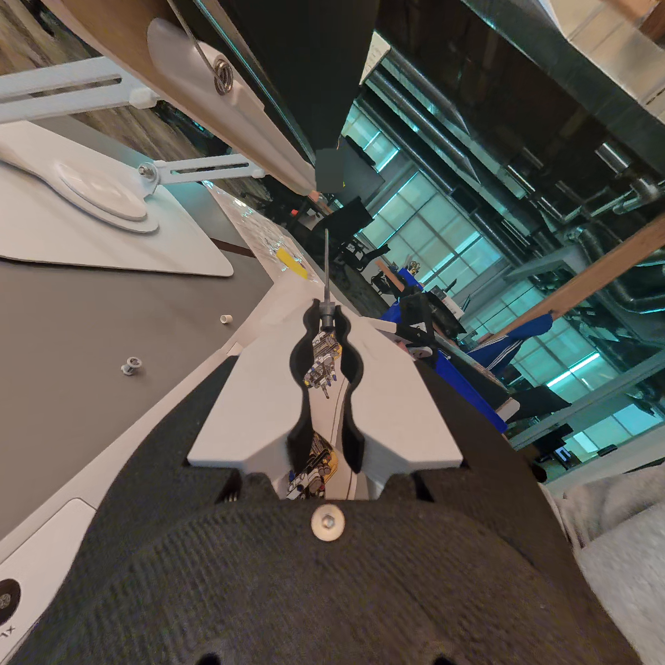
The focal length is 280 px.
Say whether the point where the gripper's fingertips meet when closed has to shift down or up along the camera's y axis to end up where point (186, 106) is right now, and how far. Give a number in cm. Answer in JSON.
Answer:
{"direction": "up", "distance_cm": 8.7}

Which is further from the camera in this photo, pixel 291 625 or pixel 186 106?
pixel 186 106

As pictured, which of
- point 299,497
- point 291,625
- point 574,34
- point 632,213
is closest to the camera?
point 291,625

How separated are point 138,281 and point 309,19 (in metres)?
0.21

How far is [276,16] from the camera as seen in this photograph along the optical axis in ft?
0.47

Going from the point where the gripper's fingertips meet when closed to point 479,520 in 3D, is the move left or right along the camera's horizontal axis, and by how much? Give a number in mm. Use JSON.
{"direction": "right", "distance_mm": 29}

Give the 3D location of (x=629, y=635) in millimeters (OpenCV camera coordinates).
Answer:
(230, 234, 216)

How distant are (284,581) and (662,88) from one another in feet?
10.24

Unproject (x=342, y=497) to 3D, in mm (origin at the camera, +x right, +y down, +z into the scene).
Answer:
(6, 101, 172)

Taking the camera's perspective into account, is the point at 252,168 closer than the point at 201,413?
No

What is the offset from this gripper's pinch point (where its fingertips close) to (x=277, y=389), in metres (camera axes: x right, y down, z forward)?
(-0.016, 0.031, -0.070)

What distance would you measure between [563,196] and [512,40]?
233.8 cm

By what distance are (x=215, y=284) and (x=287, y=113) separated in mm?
167

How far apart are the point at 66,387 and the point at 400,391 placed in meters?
0.15

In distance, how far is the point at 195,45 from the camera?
0.10 m

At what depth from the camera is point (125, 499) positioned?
5.7cm

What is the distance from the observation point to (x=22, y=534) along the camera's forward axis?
0.09 meters

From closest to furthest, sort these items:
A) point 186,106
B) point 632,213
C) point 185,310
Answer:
point 186,106
point 185,310
point 632,213

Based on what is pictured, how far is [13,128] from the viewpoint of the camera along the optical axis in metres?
0.21

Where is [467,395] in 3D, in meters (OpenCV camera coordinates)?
(0.236, 0.110, 0.488)

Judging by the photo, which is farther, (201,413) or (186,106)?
(186,106)

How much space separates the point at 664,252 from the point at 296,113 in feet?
11.40

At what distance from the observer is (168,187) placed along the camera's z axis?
365 mm

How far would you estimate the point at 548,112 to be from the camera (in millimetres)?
3145

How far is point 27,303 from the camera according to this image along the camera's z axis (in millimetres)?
140

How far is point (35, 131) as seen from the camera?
227 mm

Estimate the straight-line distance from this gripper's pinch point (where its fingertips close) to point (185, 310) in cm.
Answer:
14.0
